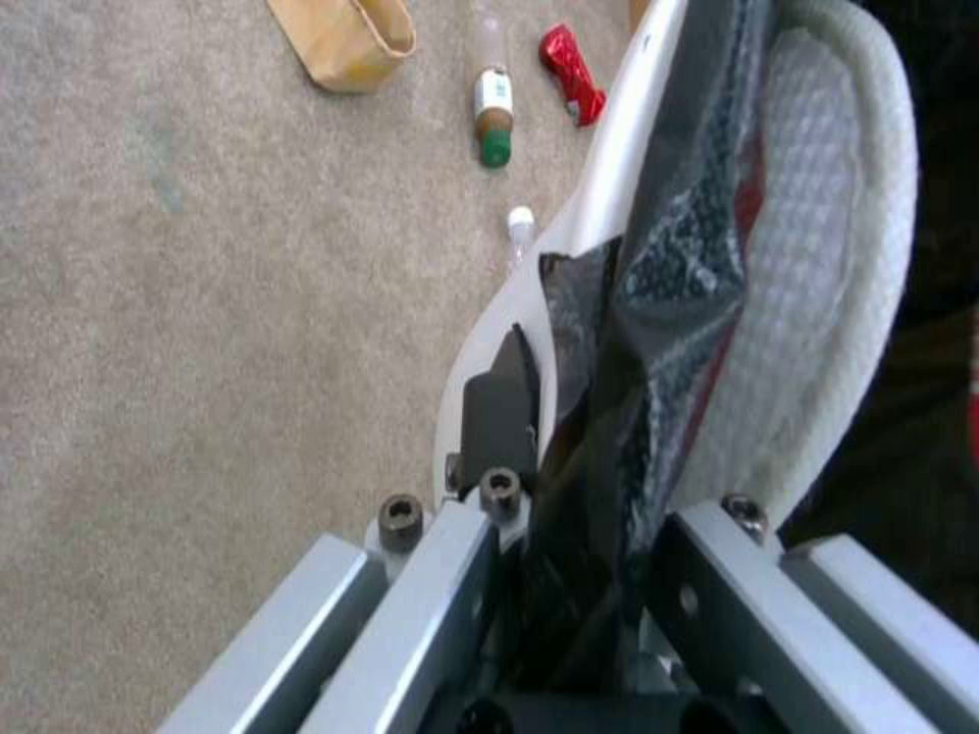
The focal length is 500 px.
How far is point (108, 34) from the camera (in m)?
0.409
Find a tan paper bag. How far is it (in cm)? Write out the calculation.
Location: (348, 42)
Endpoints: (293, 46), (414, 46)
Apparent size = 414 - 293 = 121 px
True size ≈ 12.6 cm
Distance from the camera = focal length · true size / apparent size = 500 · 12.6 / 121 = 52.1 cm
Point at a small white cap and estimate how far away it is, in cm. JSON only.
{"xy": [521, 215], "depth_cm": 62.9}
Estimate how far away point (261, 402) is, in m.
0.413
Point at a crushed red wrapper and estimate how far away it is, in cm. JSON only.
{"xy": [559, 52], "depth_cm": 78.1}
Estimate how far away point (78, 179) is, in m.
0.370
